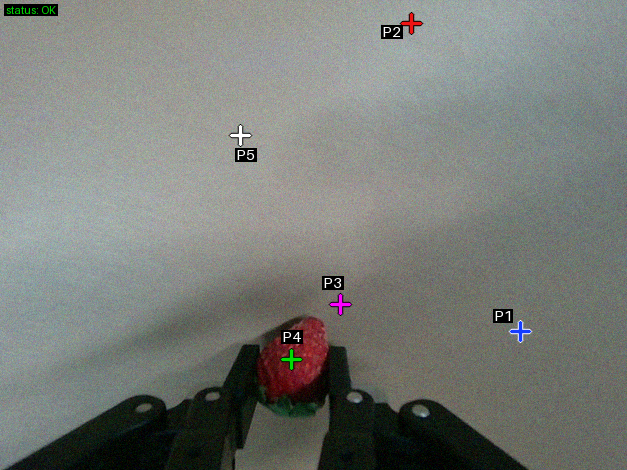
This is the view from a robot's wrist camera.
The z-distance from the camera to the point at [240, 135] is 15 cm.
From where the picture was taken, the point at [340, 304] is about 16 cm away.
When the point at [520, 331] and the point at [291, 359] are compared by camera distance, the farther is the point at [520, 331].
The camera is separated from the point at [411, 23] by 14 cm.
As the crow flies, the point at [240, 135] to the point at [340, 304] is 8 cm.
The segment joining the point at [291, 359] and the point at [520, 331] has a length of 10 cm.
